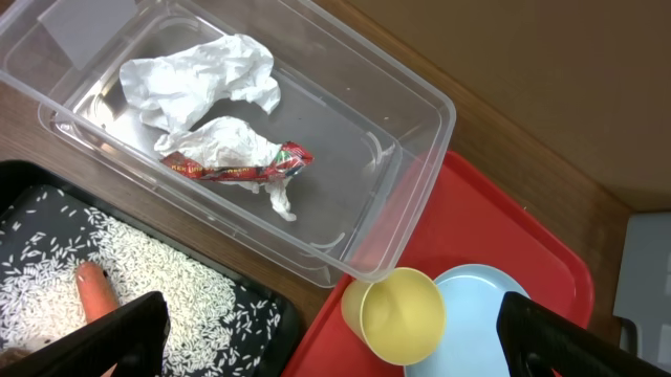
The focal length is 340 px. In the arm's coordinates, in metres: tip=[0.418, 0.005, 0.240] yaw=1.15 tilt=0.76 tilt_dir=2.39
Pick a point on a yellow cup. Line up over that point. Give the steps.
Yellow cup: pixel (394, 317)
Where the gripper would land: (255, 286)
Offset right in the picture: about 0.127 m
Offset up in the picture: about -0.027 m
Picture right, in the arm's axes = (cos(yaw), sin(yaw)) = (cos(1.15), sin(1.15)) = (0.408, 0.913)
Picture up, in the arm's axes = (-sin(yaw), cos(yaw)) = (-0.913, 0.408)
Move = offset right * picture right + offset up * picture up = 0.127 * (0.408, 0.913) + (-0.027) * (-0.913, 0.408) = (0.076, 0.105) m
New position = tip + move = (0.418, 0.005) + (0.076, 0.105) = (0.494, 0.110) m
Distance to move = sqrt(0.076^2 + 0.105^2) = 0.130 m
Already lined up (within 0.02 m)? 0.130 >= 0.02, so no
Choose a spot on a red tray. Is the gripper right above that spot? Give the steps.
Red tray: pixel (476, 229)
Where the gripper would land: (255, 286)
Offset right in the picture: about 0.261 m
Offset up in the picture: about 0.068 m
Picture right, in the arm's axes = (cos(yaw), sin(yaw)) = (cos(1.15), sin(1.15)) = (0.408, 0.913)
Picture up, in the arm's axes = (-sin(yaw), cos(yaw)) = (-0.913, 0.408)
Move = offset right * picture right + offset up * picture up = 0.261 * (0.408, 0.913) + 0.068 * (-0.913, 0.408) = (0.044, 0.266) m
New position = tip + move = (0.418, 0.005) + (0.044, 0.266) = (0.462, 0.271) m
Distance to move = sqrt(0.044^2 + 0.266^2) = 0.270 m
Lined up (within 0.02 m)? 0.270 >= 0.02, so no
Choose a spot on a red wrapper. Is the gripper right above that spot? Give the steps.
Red wrapper: pixel (291, 158)
Where the gripper would land: (255, 286)
Offset right in the picture: about 0.020 m
Offset up in the picture: about 0.111 m
Picture right, in the arm's axes = (cos(yaw), sin(yaw)) = (cos(1.15), sin(1.15)) = (0.408, 0.913)
Picture up, in the arm's axes = (-sin(yaw), cos(yaw)) = (-0.913, 0.408)
Move = offset right * picture right + offset up * picture up = 0.020 * (0.408, 0.913) + 0.111 * (-0.913, 0.408) = (-0.093, 0.064) m
New position = tip + move = (0.418, 0.005) + (-0.093, 0.064) = (0.325, 0.069) m
Distance to move = sqrt((-0.093)^2 + 0.064^2) = 0.113 m
Lined up (within 0.02 m)? 0.113 >= 0.02, so no
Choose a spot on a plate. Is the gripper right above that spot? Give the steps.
Plate: pixel (474, 284)
Where the gripper would land: (255, 286)
Offset right in the picture: about 0.250 m
Offset up in the picture: about 0.004 m
Picture right, in the arm's axes = (cos(yaw), sin(yaw)) = (cos(1.15), sin(1.15)) = (0.408, 0.913)
Picture up, in the arm's axes = (-sin(yaw), cos(yaw)) = (-0.913, 0.408)
Move = offset right * picture right + offset up * picture up = 0.250 * (0.408, 0.913) + 0.004 * (-0.913, 0.408) = (0.098, 0.230) m
New position = tip + move = (0.418, 0.005) + (0.098, 0.230) = (0.516, 0.235) m
Distance to move = sqrt(0.098^2 + 0.230^2) = 0.250 m
Lined up (within 0.02 m)? 0.250 >= 0.02, so no
